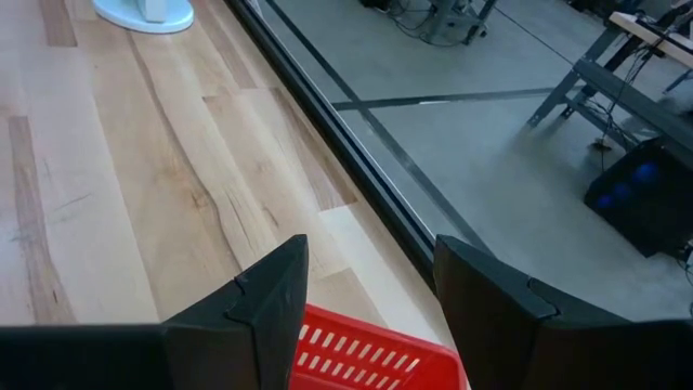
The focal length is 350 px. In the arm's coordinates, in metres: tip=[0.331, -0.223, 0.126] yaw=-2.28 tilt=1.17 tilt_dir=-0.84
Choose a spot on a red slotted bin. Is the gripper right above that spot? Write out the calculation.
Red slotted bin: pixel (357, 352)
Going straight down, the gripper lands at: (293, 388)
Error right in the image ≈ 0.026 m
Error up in the image ≈ 0.009 m
Image right, in the arm's axes = (cos(yaw), sin(yaw)) = (cos(-2.28), sin(-2.28)) = (-0.651, -0.759)
Image up, in the arm's axes = (-sin(yaw), cos(yaw)) = (0.759, -0.651)
Move = error right × image right + error up × image up = 0.026 × (-0.651, -0.759) + 0.009 × (0.759, -0.651) = (-0.010, -0.026) m
New position = tip + move = (0.331, -0.223) + (-0.010, -0.026) = (0.321, -0.249) m
Length of the move = √((-0.010)² + (-0.026)²) = 0.028 m
Lined up (within 0.02 m)? 0.028 ≥ 0.02, so no
